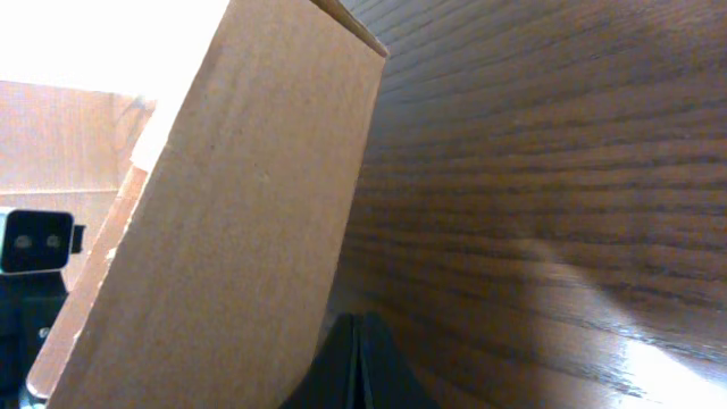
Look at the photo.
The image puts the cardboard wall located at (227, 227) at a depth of 8 cm.
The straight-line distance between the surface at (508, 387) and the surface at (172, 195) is 11 cm.
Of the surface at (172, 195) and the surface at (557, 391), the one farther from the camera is the surface at (557, 391).
